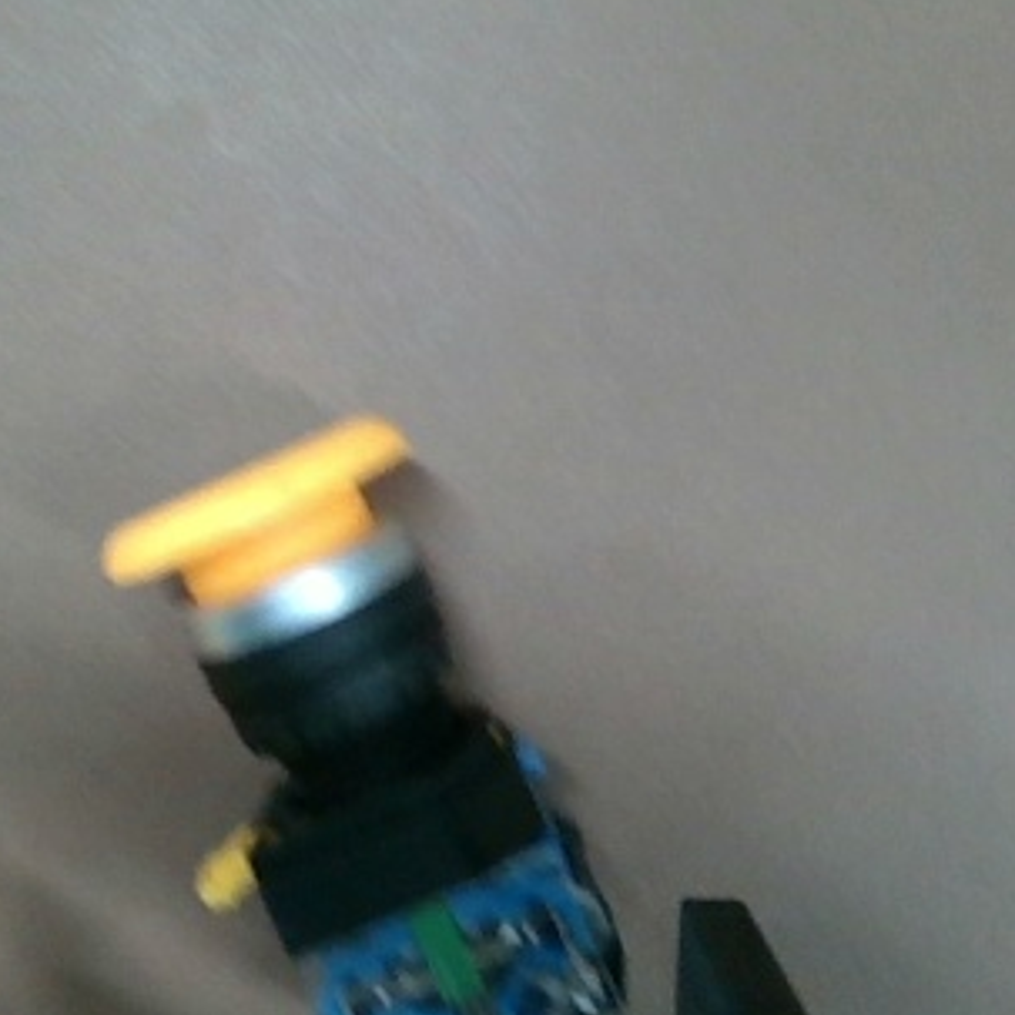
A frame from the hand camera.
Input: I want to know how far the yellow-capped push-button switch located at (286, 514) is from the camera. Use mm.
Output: roughly 141 millimetres
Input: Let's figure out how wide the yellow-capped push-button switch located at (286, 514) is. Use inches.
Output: roughly 0.5 inches
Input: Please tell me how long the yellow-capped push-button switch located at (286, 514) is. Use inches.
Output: roughly 1.6 inches
